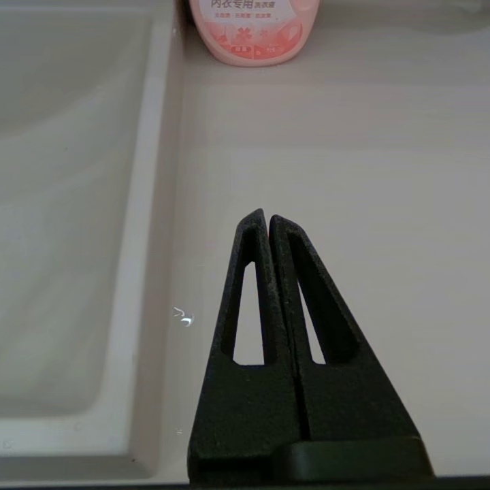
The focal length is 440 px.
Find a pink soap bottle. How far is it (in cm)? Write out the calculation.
Pixel: (254, 31)
Edges: (199, 33), (309, 33)
Size in pixels = 309 - 199 = 110 px
Physical size ≈ 9.4 cm
Distance = focal length × physical size / size in pixels = 440 × 9.4 / 110 = 37.6 cm
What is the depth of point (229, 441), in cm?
6.7
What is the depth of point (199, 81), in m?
0.387
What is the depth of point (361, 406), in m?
0.072
